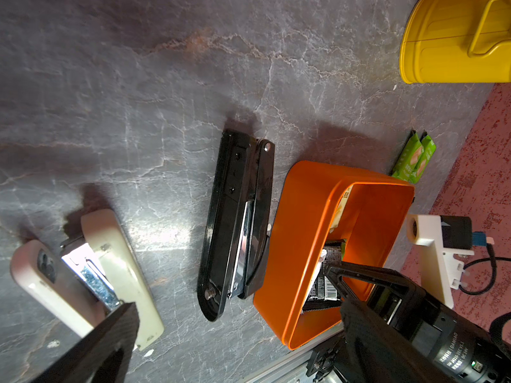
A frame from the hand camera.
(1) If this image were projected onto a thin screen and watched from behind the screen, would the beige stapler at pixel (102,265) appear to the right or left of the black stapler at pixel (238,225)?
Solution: Right.
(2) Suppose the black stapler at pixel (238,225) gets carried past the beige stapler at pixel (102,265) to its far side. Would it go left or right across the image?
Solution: Left.
